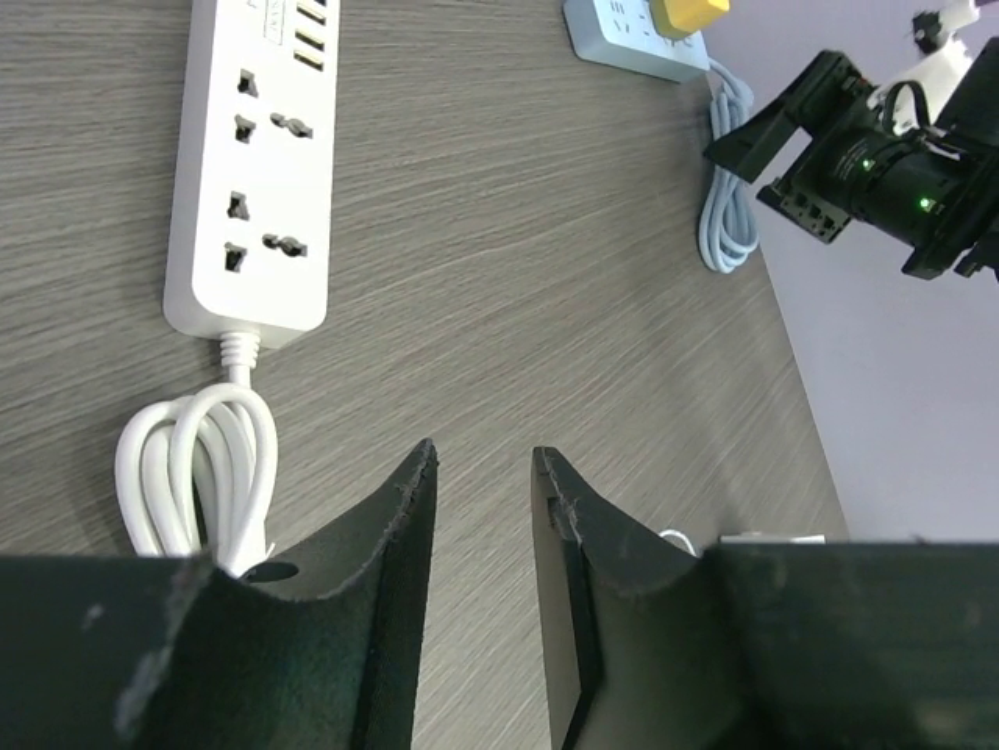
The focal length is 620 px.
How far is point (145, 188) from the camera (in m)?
0.223
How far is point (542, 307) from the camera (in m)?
0.368
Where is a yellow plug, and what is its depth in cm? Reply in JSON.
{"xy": [678, 22], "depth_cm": 46.6}
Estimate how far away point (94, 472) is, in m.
0.198
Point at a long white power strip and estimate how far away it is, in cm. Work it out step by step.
Location: (247, 258)
Opposite edges: (167, 267), (327, 294)
Apparent size = sqrt((327 - 167)^2 + (294 - 267)^2) = 162 px
True size ≈ 5.6 cm
Distance from the camera = focal length * true size / apparent size = 620 * 5.6 / 162 = 21.4 cm
